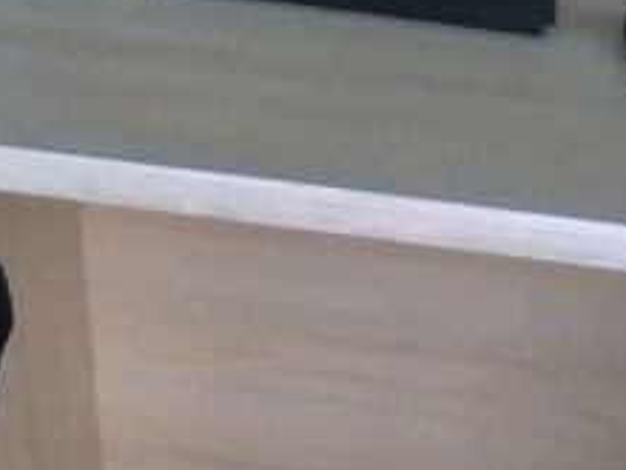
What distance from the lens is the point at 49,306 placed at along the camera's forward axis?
2.690ft

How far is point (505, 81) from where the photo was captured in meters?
0.429

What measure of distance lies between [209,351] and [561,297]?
1.136 ft

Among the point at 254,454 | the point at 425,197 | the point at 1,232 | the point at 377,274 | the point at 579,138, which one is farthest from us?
the point at 254,454

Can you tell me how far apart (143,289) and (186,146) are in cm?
55.9

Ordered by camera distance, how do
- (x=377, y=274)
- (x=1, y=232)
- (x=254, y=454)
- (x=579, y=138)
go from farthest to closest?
1. (x=254, y=454)
2. (x=377, y=274)
3. (x=1, y=232)
4. (x=579, y=138)

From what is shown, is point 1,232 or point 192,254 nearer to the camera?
point 1,232

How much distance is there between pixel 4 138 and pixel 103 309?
0.576 meters

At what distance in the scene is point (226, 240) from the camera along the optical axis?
857mm

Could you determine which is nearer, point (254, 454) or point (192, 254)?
point (192, 254)

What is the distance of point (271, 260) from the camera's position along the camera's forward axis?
0.861 m

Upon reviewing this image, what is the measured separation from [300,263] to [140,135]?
1.655 ft

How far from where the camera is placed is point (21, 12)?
46.3 centimetres

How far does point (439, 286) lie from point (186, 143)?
0.531 meters

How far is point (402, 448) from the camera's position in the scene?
961mm

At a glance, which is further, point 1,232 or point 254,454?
point 254,454

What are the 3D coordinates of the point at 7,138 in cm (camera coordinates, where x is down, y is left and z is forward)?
(-3.6, 11.6, 35.3)

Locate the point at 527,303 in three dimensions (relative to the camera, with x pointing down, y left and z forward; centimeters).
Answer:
(6.5, -19.8, 85.3)

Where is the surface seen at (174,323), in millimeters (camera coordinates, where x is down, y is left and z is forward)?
(89, 137, 912)

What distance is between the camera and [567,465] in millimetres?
943

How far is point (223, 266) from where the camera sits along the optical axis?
2.852 ft

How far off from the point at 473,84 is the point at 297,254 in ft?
1.478

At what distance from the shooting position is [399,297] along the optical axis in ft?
2.842
